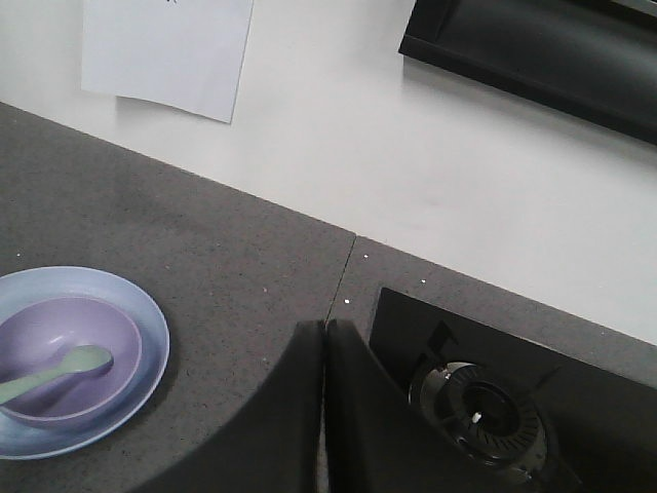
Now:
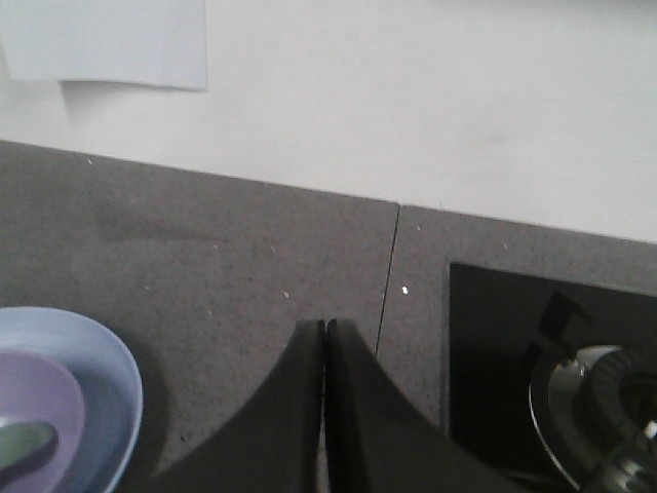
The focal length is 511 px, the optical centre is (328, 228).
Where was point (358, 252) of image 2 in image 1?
[320, 267]
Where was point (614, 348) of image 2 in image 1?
[469, 364]
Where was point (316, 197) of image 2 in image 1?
[296, 218]
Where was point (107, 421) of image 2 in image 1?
[144, 354]
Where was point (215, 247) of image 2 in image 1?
[217, 244]
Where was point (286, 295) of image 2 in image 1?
[265, 290]
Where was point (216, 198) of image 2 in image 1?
[220, 205]
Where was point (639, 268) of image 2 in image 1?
[510, 314]
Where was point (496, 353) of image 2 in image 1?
[397, 355]
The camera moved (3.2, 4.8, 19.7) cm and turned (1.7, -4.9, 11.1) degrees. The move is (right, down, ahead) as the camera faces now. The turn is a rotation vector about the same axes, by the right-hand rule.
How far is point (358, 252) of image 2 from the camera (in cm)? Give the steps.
Same point in image 1: (320, 267)
Lens distortion: small
Without the rotation = (320, 267) rotated by (-1.7, 4.9, -11.1) degrees = (373, 279)
Parallax in y = 279 - 252 = 27 px
Pixels from centre = 279 - 228 = 51 px
Depth = (focal length · move down - pixels from centre · move ahead) / parallax = (511 · 4.8 - 51 · 19.7) / 27 = (2452.8 - 1004.7) / 27 = 1448.1 / 27 = 53.6 cm
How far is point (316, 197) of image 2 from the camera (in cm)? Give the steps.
Same point in image 1: (296, 218)
Lens distortion: small
Without the rotation = (296, 218) rotated by (-1.7, 4.9, -11.1) degrees = (340, 235)
Parallax in y = 235 - 197 = 38 px
Pixels from centre = 235 - 228 = 7 px
Depth = (focal length · move down - pixels from centre · move ahead) / parallax = (511 · 4.8 - 7 · 19.7) / 38 = (2452.8 - 137.9) / 38 = 2314.9 / 38 = 60.9 cm
